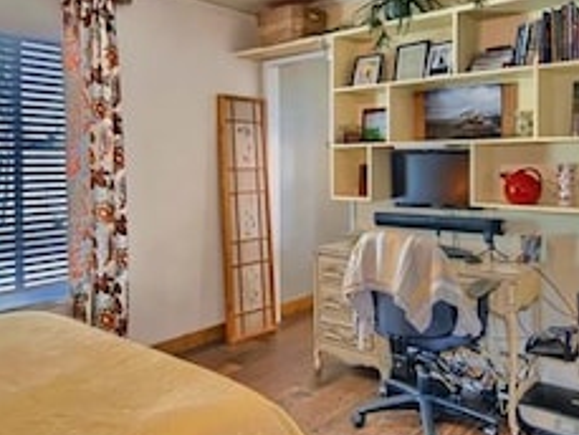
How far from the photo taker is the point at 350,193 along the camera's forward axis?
11.5ft

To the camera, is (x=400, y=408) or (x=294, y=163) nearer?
(x=400, y=408)

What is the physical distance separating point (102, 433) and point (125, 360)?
44cm

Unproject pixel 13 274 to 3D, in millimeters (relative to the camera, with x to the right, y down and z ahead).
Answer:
(-1564, 293, 3096)

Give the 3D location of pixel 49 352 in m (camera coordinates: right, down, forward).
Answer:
(-0.80, 0.43, 1.85)

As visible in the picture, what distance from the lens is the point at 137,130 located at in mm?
3483

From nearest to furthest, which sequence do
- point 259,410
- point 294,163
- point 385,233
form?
1. point 259,410
2. point 385,233
3. point 294,163

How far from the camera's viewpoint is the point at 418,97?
3.24 meters

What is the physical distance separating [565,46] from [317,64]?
7.70ft

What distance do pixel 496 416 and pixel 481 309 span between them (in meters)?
0.55

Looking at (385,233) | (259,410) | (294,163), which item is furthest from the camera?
(294,163)

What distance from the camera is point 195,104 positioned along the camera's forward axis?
379cm

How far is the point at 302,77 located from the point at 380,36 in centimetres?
156

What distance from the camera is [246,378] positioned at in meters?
3.46

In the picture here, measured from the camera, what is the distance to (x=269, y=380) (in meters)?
3.42

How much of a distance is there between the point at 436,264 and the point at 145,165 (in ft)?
6.56

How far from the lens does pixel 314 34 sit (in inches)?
146

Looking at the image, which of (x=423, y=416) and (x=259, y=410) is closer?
(x=259, y=410)

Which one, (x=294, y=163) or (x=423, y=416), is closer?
(x=423, y=416)

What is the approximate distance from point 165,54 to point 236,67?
2.13ft

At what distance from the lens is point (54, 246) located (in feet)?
10.7

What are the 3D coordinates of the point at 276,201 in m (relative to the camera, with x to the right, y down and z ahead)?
(-0.12, -0.18, 4.50)

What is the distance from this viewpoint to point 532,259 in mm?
2911
